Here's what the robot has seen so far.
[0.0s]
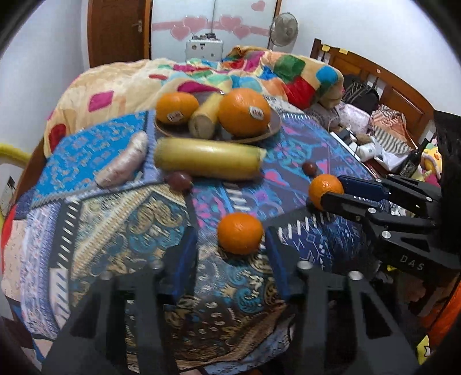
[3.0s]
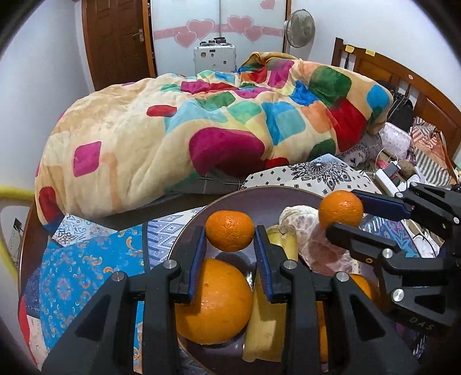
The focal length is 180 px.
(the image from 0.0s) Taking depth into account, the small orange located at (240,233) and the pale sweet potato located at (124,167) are 14.0 cm apart.
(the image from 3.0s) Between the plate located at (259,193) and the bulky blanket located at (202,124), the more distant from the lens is the bulky blanket.
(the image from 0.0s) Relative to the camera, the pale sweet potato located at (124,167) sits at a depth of 16.4 cm.
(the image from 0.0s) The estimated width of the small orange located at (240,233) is 3.2 cm.
